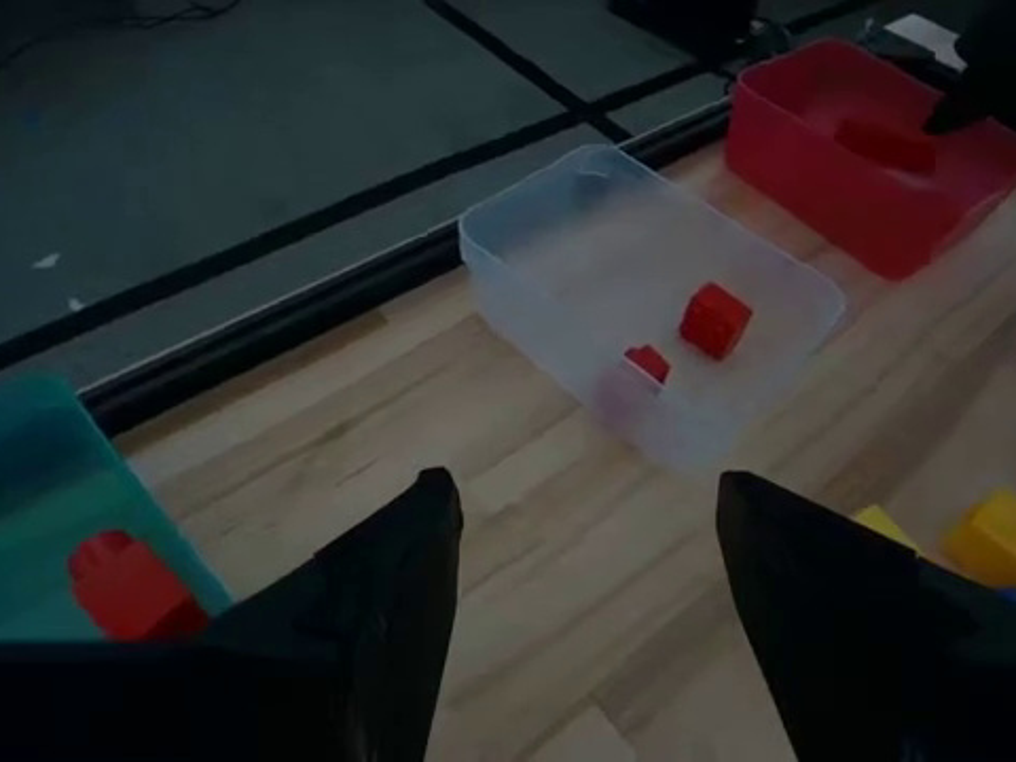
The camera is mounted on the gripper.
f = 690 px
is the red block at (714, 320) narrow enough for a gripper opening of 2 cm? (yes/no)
No

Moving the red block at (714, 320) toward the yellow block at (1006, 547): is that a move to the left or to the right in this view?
Right

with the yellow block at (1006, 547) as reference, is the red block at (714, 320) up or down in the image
Up

